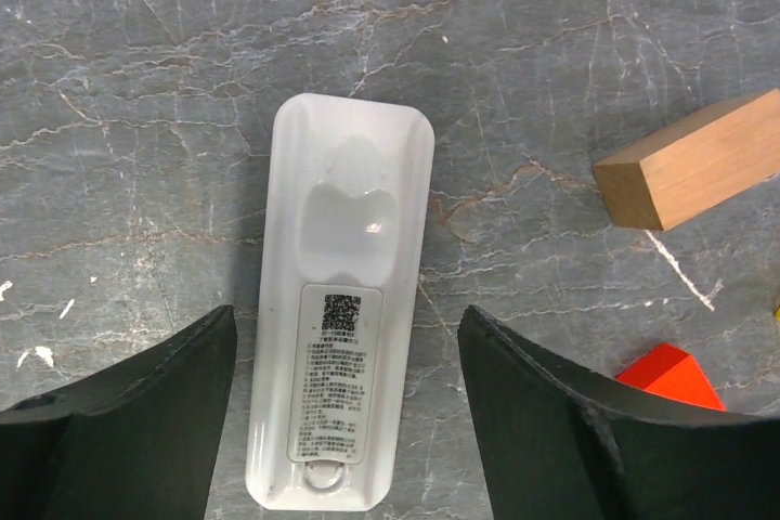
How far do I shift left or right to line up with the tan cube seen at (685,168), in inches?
Right: 4.1 inches.
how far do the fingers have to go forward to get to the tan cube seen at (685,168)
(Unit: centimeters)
~3.0 centimeters.
